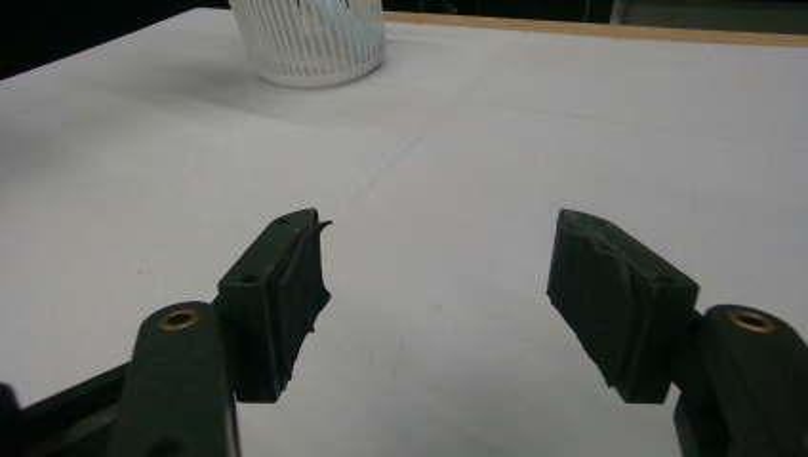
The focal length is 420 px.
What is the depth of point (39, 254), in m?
0.225
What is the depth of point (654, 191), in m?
0.210
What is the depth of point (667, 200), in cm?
20.4
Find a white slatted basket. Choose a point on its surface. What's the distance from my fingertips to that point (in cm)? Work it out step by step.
Where the fingertips would meet: at (436, 252), depth ≈ 11.2 cm
White slatted basket: at (309, 39), depth ≈ 31.1 cm
Ahead = object depth - fingertip depth = 31.1 - 11.2 = 19.9 cm
Right of the fingertips ≈ -8.0 cm
Down from the fingertips ≈ -14.9 cm
Distance = √(ahead² + right² + down²) = √(19.9² + (-8.0)² + (-14.9)²) = 26.1 cm
